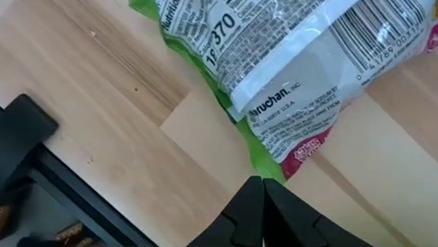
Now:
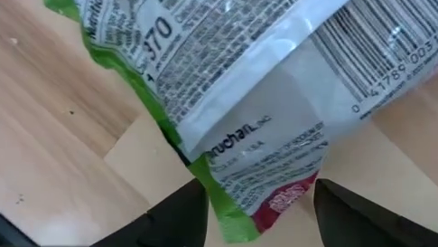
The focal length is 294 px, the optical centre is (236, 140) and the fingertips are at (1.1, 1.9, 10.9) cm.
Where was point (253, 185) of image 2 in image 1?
[283, 138]
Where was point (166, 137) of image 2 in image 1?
[219, 103]
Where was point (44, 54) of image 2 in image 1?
[116, 44]
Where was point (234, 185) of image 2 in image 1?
[270, 137]
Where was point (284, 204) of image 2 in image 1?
[305, 155]
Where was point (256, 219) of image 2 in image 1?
[284, 166]
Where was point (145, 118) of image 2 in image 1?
[195, 93]
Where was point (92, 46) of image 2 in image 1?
[165, 35]
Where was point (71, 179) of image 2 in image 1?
[133, 144]
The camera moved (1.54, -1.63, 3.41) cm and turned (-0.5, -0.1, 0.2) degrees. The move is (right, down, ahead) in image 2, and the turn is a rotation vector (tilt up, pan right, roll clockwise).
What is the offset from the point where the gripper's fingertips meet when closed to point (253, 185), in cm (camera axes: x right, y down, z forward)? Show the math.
Match in image 1: (283, 138)
Lens distortion: small
With the camera's turn undone = (283, 138) rotated by (0.5, 0.1, -0.2) degrees = (284, 135)
Parallax in y = 135 - 185 = -50 px
Pixels from centre = 135 - 140 = -5 px
Depth = (focal length · move down - pixels from centre · move ahead) / parallax = (294 · (-1.63) - (-5) · 3.41) / (-50) = (-479.22 - (-17.05)) / (-50) = -462.17 / (-50) = 9.2 cm
Right of the camera = (x - centre x) · depth / focal length = (253 - 236) · 9.2 / 294 = 0.5 cm
Down from the camera = (y - centre y) · depth / focal length = (185 - 140) · 9.2 / 294 = 1.4 cm
Offset = (right, down, depth) - fingertips = (0.5, 1.4, 9.2) - (1.1, 1.9, 10.9) = (-0.6, -0.5, -1.7) cm
Between the fingers? yes
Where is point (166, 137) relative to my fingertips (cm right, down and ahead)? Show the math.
Match in image 1: (219, 103)
Lens distortion: small
With the camera's turn undone = (219, 103) rotated by (0.5, 0.1, -0.2) degrees = (219, 100)
Parallax in x = 219 - 166 = 53 px
Pixels from centre = 219 - 236 = -17 px
Depth = (focal length · move right - pixels from centre · move ahead) / parallax = (294 · 1.54 - (-17) · 3.41) / 53 = (452.76 - (-57.97)) / 53 = 510.73 / 53 = 9.6 cm
Right of the camera = (x - centre x) · depth / focal length = (166 - 236) · 9.6 / 294 = -2.3 cm
Down from the camera = (y - centre y) · depth / focal length = (137 - 140) · 9.6 / 294 = -0.1 cm
Offset = (right, down, depth) - fingertips = (-2.3, -0.1, 9.6) - (1.1, 1.9, 10.9) = (-3.4, -2.0, -1.3) cm
Between the fingers? no
